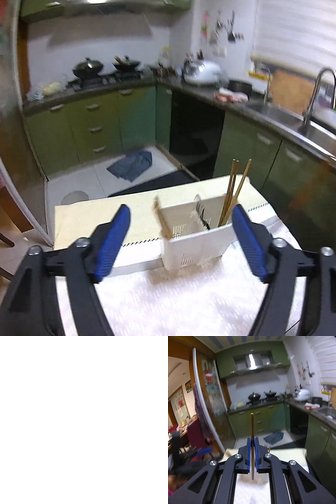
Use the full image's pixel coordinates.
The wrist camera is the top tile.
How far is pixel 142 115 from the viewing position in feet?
5.738

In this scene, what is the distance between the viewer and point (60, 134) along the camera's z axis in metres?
1.381

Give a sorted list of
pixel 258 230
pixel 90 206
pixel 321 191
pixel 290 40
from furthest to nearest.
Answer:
1. pixel 290 40
2. pixel 321 191
3. pixel 90 206
4. pixel 258 230

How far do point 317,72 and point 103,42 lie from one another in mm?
2084

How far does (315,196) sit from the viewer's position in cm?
63.7

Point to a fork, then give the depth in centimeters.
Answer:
(199, 209), 29.0 centimeters

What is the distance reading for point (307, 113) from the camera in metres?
0.845

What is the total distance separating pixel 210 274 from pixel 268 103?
128.4cm

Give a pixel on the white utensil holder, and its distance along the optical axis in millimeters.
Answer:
(197,247), 269 millimeters

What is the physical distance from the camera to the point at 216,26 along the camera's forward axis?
1329 millimetres

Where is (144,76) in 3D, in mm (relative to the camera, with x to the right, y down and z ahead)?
(-264, -973, 1701)

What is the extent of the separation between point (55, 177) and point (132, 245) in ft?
5.375

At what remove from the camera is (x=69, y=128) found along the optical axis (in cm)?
140.0

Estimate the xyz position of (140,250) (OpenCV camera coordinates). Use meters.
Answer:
(-0.064, 0.188, 0.372)

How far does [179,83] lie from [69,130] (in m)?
1.100

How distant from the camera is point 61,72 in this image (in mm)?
1450

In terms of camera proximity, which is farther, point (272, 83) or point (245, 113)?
point (272, 83)

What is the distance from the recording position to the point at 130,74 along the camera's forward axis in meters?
1.617

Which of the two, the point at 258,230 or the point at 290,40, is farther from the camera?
the point at 290,40
